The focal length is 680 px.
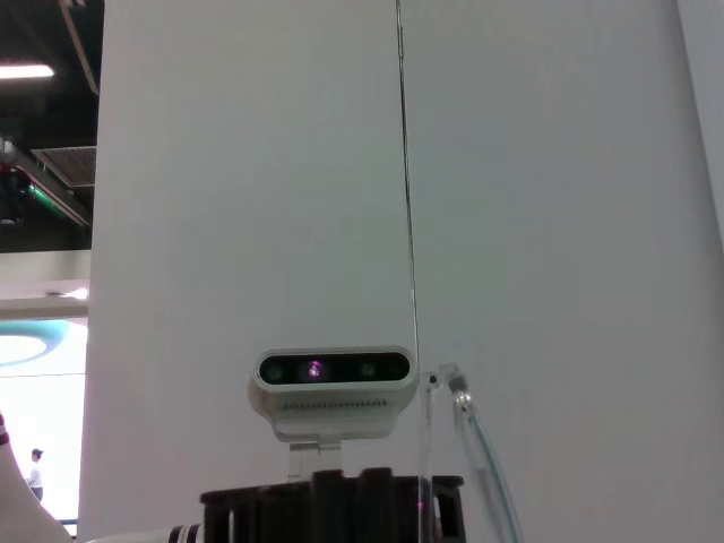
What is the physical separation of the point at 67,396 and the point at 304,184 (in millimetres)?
3135

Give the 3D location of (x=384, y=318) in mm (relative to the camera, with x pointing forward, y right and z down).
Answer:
(830, 18, 55)

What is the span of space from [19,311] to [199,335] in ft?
11.065

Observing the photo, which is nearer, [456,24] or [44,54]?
[456,24]

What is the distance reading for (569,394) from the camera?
0.807m

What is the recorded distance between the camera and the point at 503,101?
887mm

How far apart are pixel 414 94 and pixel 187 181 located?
313 millimetres

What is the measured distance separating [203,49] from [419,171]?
0.334 m

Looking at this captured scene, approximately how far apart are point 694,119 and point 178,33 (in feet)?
2.230

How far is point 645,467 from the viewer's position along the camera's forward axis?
78.8cm

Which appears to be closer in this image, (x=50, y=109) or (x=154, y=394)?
(x=154, y=394)

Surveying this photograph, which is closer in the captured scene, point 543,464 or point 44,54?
point 543,464

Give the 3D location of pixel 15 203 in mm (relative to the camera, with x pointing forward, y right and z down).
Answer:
(5070, -2596, -515)

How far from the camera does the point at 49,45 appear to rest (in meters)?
4.006

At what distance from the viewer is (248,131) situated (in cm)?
88.8

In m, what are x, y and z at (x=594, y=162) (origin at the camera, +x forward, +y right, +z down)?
(0.865, 0.282, -0.139)

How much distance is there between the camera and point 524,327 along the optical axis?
2.703 ft

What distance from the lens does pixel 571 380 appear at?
810 millimetres

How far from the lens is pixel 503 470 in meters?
0.792

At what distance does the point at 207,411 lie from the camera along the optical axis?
2.661 ft

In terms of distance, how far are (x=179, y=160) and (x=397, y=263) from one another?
1.020ft
